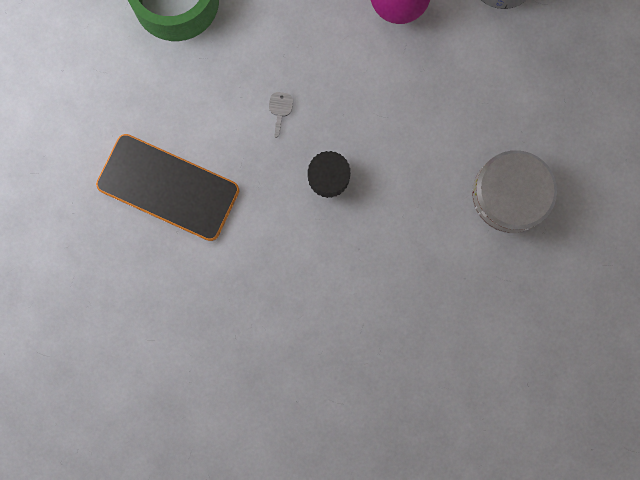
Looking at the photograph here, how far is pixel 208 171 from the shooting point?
93.4cm

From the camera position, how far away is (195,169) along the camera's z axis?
934 mm

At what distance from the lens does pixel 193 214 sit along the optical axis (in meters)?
0.928

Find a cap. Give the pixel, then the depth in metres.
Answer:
(328, 174), 0.914 metres

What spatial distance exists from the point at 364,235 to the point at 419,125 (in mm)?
137

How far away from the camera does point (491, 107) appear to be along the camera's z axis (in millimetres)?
954

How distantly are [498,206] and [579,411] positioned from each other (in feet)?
0.766

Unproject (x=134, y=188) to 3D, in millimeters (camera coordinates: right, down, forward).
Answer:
(-200, -55, 931)

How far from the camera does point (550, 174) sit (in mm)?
909

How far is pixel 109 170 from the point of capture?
93.3 centimetres

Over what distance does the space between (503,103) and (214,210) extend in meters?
0.339

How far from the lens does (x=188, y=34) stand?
37.31 inches

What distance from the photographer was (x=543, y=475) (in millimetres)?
905

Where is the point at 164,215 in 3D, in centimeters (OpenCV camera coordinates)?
(-16.7, -2.6, 92.8)

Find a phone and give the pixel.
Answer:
[167,187]

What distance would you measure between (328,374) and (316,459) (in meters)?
0.089
